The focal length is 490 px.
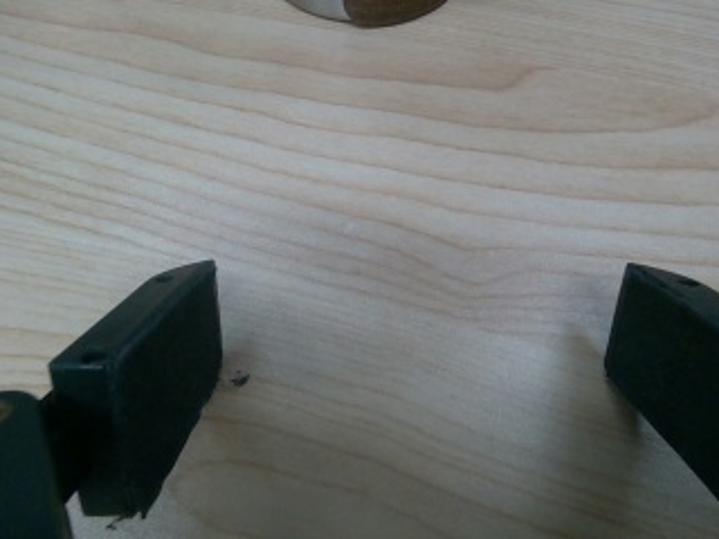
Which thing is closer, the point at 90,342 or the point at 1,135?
the point at 90,342

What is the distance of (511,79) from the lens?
141 mm

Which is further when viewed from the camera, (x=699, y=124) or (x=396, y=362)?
(x=699, y=124)

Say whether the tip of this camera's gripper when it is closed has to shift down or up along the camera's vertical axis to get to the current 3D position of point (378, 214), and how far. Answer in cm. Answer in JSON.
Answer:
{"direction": "up", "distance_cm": 2.0}

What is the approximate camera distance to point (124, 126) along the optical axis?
0.135 metres

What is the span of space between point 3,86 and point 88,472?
0.133 meters

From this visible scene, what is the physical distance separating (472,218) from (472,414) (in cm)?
4.7

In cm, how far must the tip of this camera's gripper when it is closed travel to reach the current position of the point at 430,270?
0.9

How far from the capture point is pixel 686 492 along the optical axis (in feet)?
0.296

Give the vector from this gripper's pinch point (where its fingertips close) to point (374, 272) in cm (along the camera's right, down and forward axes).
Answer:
(-0.7, -0.6, 0.0)

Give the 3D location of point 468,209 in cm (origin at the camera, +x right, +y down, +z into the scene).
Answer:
(2.7, -1.5, 12.0)

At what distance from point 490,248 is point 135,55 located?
0.121 meters

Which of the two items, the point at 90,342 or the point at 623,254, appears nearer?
the point at 90,342

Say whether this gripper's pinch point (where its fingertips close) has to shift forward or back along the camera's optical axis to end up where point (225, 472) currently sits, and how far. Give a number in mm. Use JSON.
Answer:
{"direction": "back", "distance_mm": 18}

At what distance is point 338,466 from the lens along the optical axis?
9.4cm

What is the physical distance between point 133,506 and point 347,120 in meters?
0.104

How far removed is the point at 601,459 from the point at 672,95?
10.5 cm

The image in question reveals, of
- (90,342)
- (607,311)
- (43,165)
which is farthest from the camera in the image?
(43,165)

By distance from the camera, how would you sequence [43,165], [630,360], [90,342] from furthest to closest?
1. [43,165]
2. [630,360]
3. [90,342]

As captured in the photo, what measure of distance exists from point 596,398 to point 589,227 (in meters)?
0.042

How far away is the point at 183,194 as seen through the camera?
0.407 feet

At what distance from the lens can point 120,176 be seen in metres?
0.127

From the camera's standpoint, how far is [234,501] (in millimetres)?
91

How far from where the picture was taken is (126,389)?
62 mm

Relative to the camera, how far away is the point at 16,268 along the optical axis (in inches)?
4.52

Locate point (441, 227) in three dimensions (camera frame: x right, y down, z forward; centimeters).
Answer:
(2.0, -1.0, 11.8)

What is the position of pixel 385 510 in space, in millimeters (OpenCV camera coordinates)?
(5, 45, 90)
